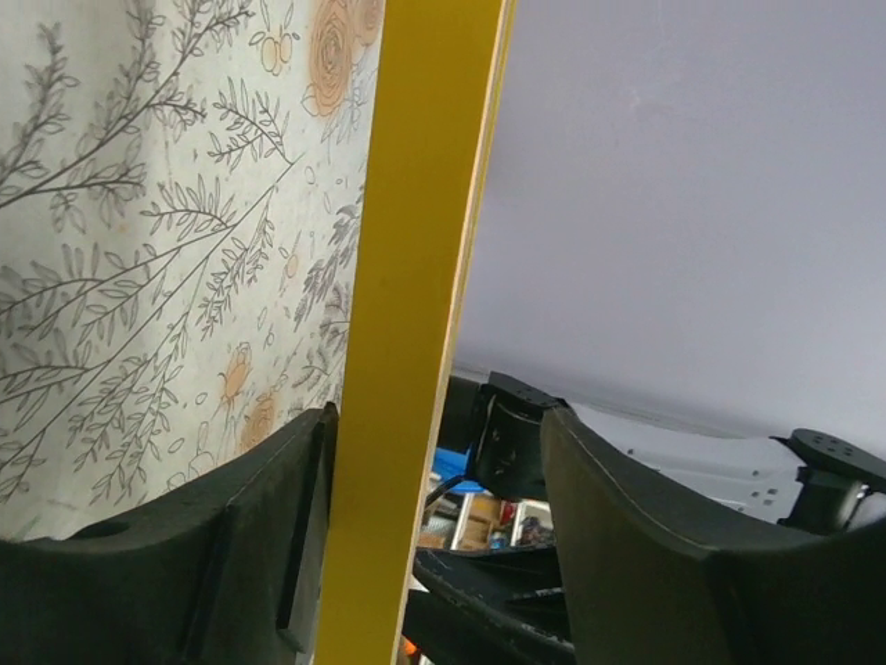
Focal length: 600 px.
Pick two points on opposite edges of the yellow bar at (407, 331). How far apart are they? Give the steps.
Real size ≈ 1.9 cm
Endpoints: (351, 325), (453, 336)
Size in pixels = √((453 - 351)² + (336 - 325)²) = 103 px
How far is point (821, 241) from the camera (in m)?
0.66
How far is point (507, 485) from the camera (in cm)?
46.7
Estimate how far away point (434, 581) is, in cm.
21.7
